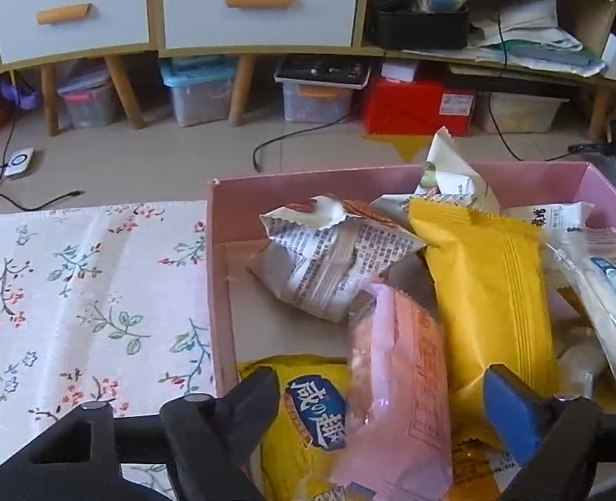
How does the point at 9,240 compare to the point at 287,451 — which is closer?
the point at 287,451

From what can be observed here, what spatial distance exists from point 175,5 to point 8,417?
0.784m

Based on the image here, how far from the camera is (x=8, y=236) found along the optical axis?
0.909 feet

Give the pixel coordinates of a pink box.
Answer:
(223,280)

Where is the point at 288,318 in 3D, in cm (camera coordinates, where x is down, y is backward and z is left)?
(3.4, -23.4, 1.0)

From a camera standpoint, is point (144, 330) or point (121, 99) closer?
point (144, 330)

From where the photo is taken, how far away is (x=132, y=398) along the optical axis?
0.668ft

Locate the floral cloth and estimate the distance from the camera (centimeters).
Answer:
[33,306], 24.0 centimeters

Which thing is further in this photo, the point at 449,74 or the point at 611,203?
the point at 449,74

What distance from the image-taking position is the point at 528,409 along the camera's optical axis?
0.313 feet

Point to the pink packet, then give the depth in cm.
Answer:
[397,393], 14.7 cm

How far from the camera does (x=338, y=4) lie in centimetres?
77.9

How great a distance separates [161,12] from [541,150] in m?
0.852

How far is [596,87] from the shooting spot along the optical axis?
92.3cm

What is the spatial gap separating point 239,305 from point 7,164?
0.924m

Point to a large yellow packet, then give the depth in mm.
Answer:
(487, 292), 176 mm

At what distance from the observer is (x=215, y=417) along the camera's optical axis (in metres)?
0.101

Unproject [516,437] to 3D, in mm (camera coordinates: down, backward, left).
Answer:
(45, -100, -49)

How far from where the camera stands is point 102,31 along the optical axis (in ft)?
2.584

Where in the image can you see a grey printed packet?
(331, 260)

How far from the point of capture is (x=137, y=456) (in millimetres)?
84

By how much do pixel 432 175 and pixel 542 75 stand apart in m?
0.831
